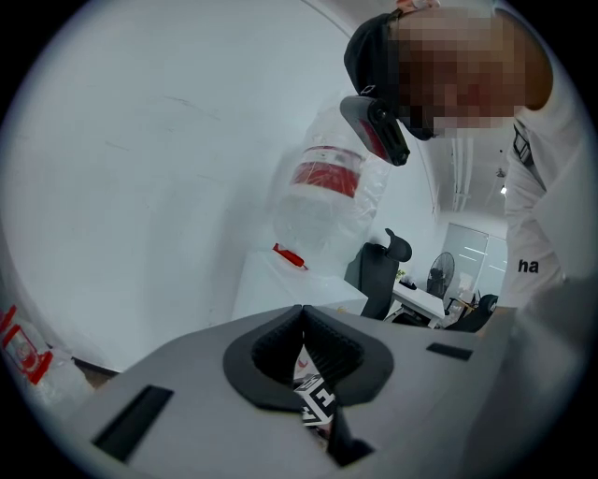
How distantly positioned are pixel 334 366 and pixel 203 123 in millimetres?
504

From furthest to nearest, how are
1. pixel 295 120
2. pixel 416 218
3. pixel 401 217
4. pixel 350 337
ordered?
1. pixel 416 218
2. pixel 401 217
3. pixel 295 120
4. pixel 350 337

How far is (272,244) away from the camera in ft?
1.485

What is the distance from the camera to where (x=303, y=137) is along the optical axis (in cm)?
41.5

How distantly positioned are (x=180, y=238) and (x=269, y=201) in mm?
272

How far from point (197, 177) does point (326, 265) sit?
15.39 inches

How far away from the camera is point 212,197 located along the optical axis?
13.02 inches

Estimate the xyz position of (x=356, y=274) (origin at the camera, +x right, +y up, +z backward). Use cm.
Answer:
(31.6, -21.0, -74.7)

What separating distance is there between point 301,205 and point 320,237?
0.255ft

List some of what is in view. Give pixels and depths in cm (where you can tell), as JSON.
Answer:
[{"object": "white cabinet", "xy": [280, 285]}, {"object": "wrapped bottle", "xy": [327, 192], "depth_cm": 27.4}, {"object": "office chair", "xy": [380, 267], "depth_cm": 82.0}]

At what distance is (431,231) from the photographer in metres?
2.150

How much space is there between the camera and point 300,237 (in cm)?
29.2

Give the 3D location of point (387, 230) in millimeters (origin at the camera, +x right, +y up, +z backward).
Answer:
(510, 39, -750)

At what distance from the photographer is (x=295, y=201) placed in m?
0.301

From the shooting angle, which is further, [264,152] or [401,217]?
[401,217]

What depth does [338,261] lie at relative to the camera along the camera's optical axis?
32.6 centimetres

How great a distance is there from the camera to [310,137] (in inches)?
11.80

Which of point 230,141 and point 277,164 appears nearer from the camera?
point 230,141
